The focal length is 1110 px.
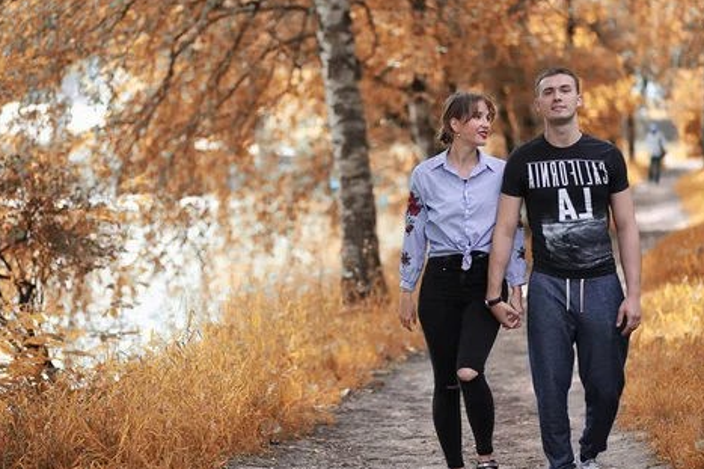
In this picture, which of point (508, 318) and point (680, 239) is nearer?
point (508, 318)

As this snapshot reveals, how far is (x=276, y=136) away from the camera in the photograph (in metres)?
17.7

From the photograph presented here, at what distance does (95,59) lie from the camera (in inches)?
476

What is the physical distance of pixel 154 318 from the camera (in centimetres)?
1229

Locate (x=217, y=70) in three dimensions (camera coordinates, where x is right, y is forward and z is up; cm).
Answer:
(-168, 1384, 205)

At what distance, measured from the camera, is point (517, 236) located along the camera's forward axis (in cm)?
525

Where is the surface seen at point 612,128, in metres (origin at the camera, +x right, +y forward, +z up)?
(6.30, 27.00, 2.55)

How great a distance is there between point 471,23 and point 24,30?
5.81 m

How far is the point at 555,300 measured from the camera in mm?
5227

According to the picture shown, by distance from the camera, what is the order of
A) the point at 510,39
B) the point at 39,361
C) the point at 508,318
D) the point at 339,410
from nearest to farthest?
1. the point at 508,318
2. the point at 39,361
3. the point at 339,410
4. the point at 510,39

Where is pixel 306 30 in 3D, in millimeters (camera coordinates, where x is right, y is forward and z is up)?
(-658, 16119, 2957)

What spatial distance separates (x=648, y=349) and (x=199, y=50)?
7.39 meters

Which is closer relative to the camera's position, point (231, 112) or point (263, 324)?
point (263, 324)

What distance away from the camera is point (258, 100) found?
1506 cm

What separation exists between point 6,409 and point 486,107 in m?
3.07

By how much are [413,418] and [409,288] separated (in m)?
2.90

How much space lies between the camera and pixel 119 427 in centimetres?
576

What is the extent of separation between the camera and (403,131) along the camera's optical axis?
21117 mm

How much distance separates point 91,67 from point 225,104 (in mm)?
3348

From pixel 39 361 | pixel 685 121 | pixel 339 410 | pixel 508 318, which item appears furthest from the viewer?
pixel 685 121

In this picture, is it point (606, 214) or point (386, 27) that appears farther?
point (386, 27)

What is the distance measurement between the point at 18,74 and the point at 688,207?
17596 millimetres

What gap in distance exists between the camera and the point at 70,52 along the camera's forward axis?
11652 millimetres
